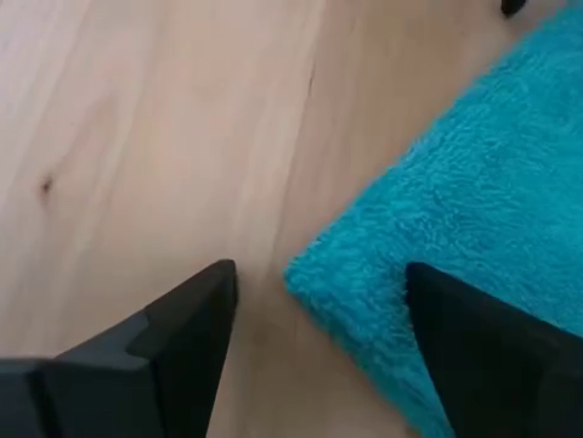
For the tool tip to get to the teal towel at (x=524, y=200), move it 58 millimeters right, 20 millimeters up and 15 millimeters forward.
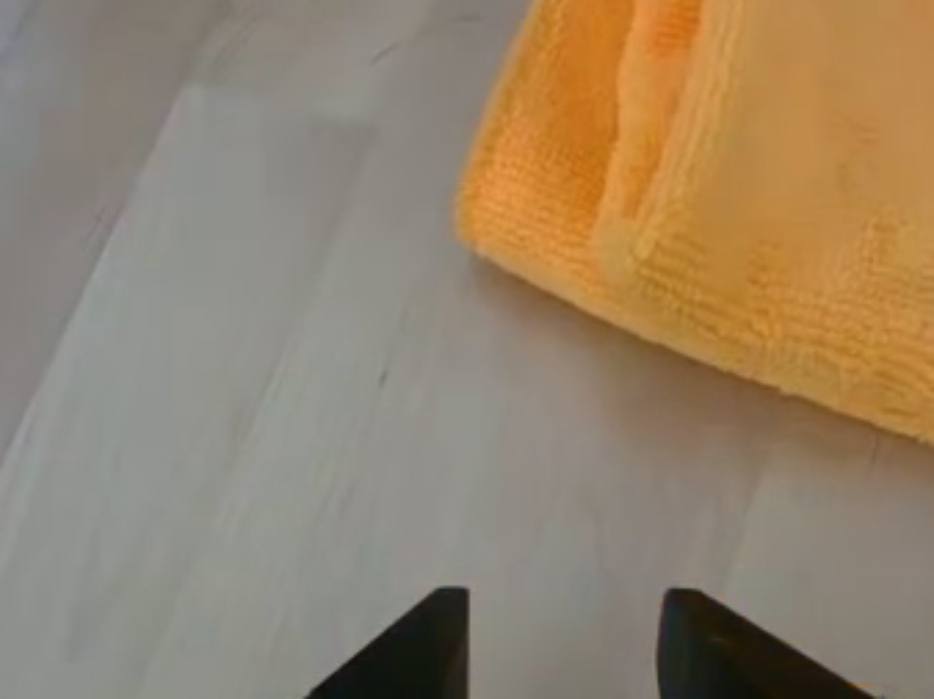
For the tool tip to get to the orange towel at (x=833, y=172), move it 45 millimeters right, 53 millimeters up and 56 millimeters forward.
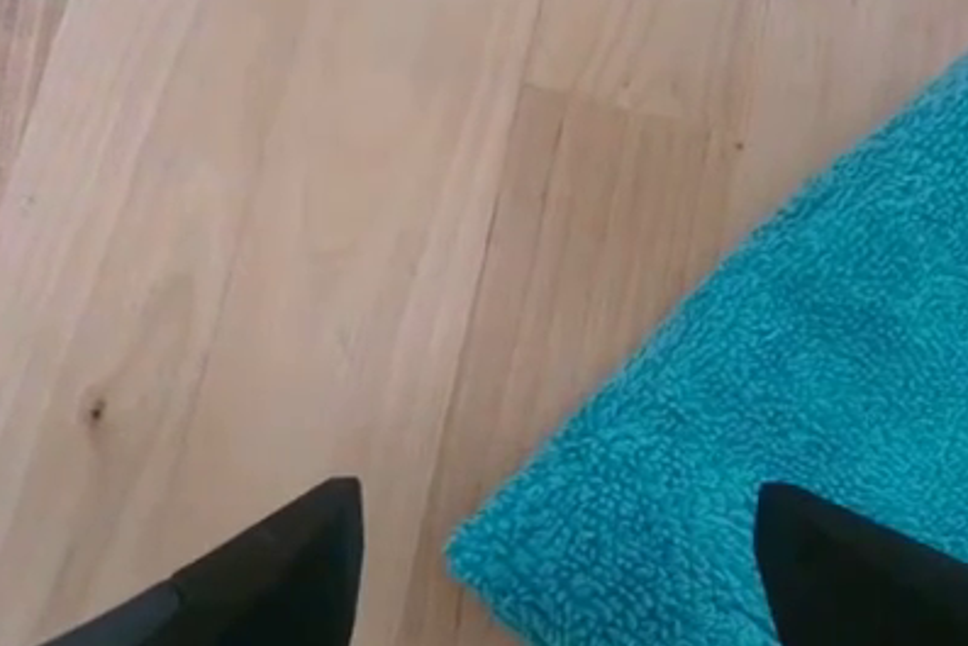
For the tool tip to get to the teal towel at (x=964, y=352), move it 81 millimeters right, 11 millimeters up and 49 millimeters forward.
